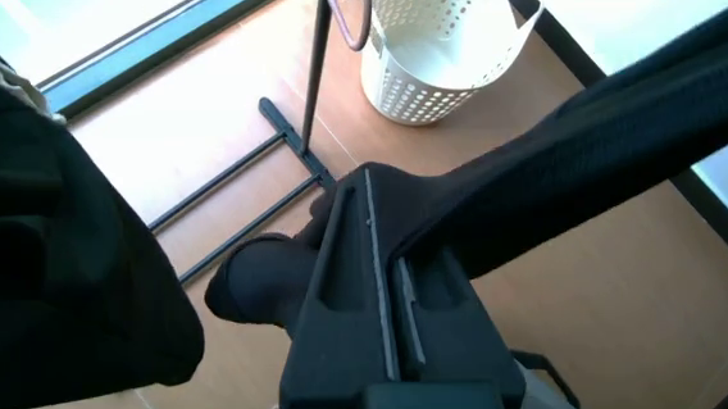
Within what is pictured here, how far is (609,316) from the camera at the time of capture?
4.076 feet

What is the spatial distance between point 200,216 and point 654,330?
53.14 inches

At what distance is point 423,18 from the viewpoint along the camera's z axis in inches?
50.61

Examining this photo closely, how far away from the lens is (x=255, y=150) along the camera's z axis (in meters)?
1.179

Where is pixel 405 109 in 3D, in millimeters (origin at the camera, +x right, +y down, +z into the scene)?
(116, -272, 1201)

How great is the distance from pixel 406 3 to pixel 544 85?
1.884 ft

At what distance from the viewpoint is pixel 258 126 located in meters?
1.218

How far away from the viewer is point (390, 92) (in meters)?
1.147

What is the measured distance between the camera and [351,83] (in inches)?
51.91

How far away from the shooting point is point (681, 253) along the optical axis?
52.85 inches

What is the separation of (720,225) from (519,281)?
0.702 m

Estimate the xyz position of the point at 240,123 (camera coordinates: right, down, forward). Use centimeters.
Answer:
(-36.6, -23.8, 120.9)

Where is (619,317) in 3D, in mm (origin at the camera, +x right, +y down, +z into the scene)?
(747, 331, 1247)

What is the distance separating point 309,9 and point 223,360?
110.9cm

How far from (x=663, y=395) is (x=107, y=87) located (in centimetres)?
179.9

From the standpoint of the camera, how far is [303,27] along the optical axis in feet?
4.413

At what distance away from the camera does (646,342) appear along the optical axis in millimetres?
1238

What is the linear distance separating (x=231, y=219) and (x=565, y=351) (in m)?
1.003
